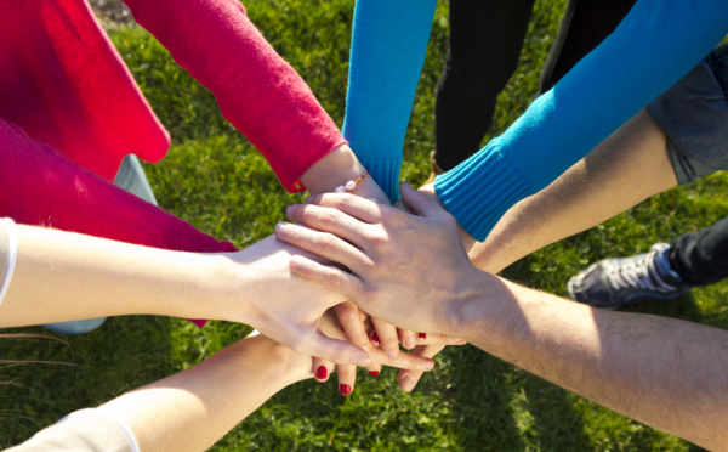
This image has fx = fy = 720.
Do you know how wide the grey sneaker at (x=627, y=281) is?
Looks like 10.1 centimetres.

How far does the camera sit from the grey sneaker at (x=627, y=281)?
Close to 154.2 centimetres.

